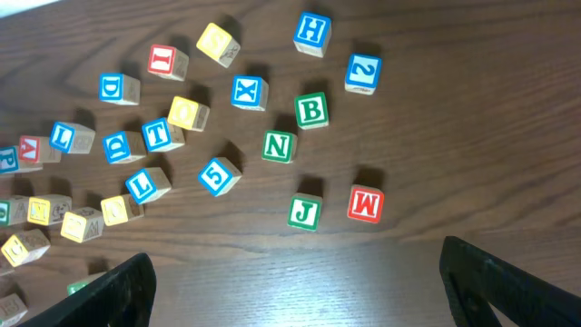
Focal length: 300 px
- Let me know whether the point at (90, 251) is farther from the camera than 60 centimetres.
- no
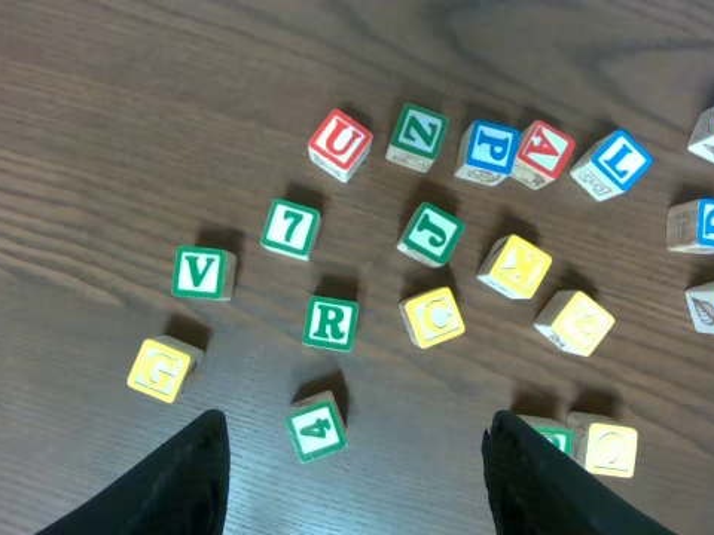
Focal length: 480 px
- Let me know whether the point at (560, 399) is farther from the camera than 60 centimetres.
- no
